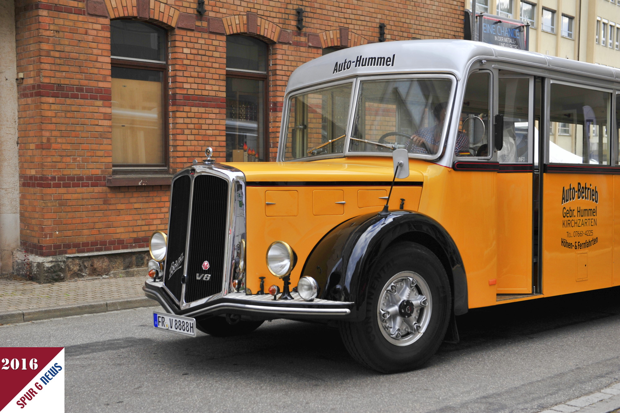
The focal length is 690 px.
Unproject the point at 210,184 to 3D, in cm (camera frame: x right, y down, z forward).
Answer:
(-72, -16, 499)

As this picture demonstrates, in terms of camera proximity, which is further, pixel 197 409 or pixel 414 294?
pixel 414 294

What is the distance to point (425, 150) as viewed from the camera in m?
5.64

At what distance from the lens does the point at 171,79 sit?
35.8 feet

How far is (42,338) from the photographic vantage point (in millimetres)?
6469

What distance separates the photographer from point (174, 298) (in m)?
5.20

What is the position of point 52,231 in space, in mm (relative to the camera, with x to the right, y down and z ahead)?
(-3547, 337, 9508)

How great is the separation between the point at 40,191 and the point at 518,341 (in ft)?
21.8

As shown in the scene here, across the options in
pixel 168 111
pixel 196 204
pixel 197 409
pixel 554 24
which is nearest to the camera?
pixel 197 409

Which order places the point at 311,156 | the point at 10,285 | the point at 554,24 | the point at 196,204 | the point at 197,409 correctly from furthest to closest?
the point at 554,24, the point at 10,285, the point at 311,156, the point at 196,204, the point at 197,409

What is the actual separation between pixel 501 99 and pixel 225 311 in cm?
301

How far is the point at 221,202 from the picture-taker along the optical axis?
486cm

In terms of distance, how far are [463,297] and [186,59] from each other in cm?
700

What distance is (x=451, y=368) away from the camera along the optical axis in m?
5.29

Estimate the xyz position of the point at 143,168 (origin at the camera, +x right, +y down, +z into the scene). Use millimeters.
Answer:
(-2589, -598, 10742)

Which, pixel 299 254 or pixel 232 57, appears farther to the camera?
pixel 232 57

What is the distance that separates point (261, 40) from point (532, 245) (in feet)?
24.4

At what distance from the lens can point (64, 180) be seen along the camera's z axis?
9.61 metres

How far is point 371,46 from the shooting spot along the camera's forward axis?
6086 mm

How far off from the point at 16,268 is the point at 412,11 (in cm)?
924

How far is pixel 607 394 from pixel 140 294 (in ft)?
18.8

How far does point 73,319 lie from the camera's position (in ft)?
24.6

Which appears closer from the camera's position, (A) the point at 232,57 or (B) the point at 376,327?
(B) the point at 376,327
